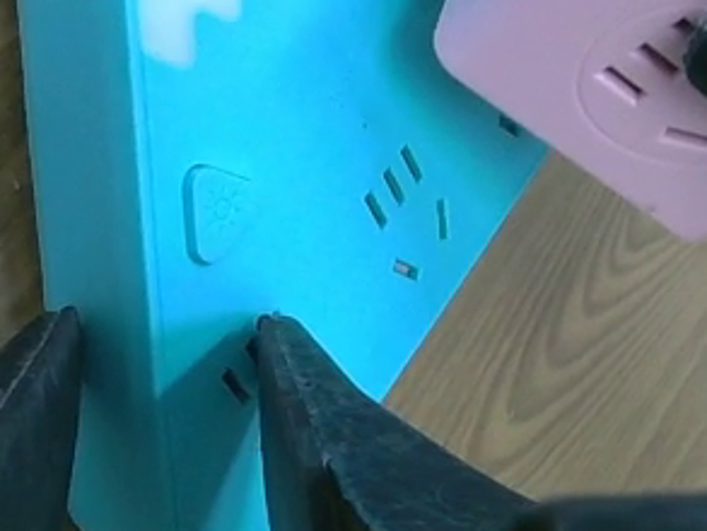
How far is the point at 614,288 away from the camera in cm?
27.1

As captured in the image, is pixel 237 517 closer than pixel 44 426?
No

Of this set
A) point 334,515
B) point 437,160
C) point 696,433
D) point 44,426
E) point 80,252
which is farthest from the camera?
point 696,433

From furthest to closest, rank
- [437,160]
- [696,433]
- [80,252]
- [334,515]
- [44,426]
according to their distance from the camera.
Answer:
[696,433] > [437,160] > [80,252] > [44,426] > [334,515]

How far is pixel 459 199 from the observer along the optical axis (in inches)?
7.44

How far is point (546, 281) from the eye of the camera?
0.25 m

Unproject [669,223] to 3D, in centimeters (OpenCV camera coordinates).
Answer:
(5.2, -0.7, 16.7)

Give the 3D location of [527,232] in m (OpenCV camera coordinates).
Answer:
(0.043, -0.008, 0.249)

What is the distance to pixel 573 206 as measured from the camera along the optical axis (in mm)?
262

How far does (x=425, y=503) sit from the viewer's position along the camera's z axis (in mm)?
79

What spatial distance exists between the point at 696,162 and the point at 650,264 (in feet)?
0.44

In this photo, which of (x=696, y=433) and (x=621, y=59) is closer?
(x=621, y=59)

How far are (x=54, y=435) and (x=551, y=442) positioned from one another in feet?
0.51

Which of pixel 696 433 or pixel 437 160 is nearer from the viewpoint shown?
pixel 437 160

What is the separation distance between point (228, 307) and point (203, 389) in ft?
0.04

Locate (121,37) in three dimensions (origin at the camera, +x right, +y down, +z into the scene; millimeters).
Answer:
(-32, -32, 128)

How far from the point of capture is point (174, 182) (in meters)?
0.14

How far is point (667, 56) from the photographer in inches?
5.46

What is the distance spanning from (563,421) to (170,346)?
0.474ft

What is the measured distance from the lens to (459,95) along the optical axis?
0.19 metres

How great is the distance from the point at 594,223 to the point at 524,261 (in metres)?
0.03

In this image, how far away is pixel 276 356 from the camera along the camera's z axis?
12.4 centimetres
